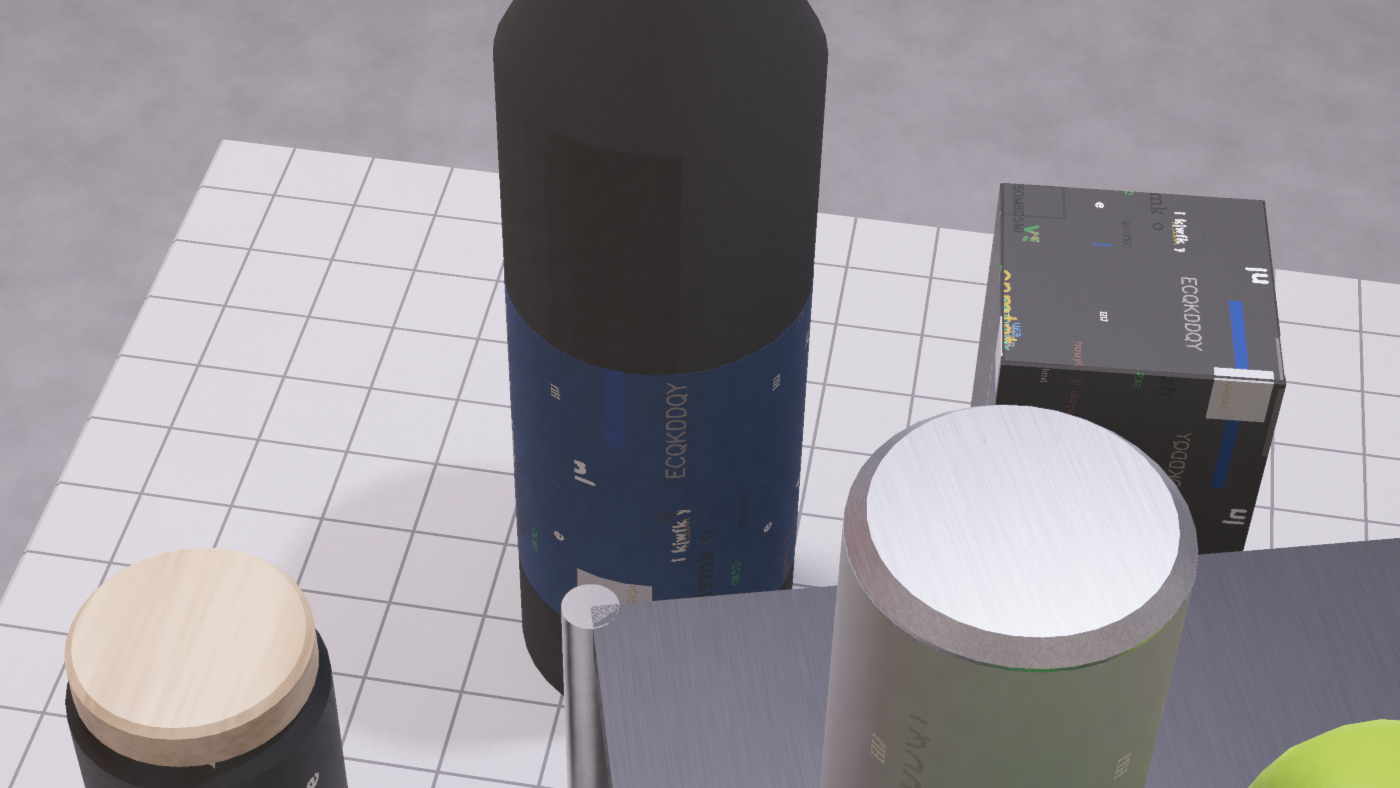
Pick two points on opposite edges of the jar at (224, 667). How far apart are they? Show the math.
Real span ≈ 6.7 cm
Edges: (66, 667), (331, 667)
Apparent span = 331 − 66 = 265 px
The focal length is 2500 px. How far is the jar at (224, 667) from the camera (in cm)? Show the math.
Depth = focal length × real span ÷ apparent span = 2500 × 6.7 ÷ 265 = 63.2 cm
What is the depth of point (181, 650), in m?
0.63
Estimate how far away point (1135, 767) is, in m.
0.48
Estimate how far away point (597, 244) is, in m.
0.65
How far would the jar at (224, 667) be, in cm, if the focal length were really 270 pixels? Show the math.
Depth = focal length × real span ÷ apparent span = 270 × 6.7 ÷ 265 = 6.8 cm
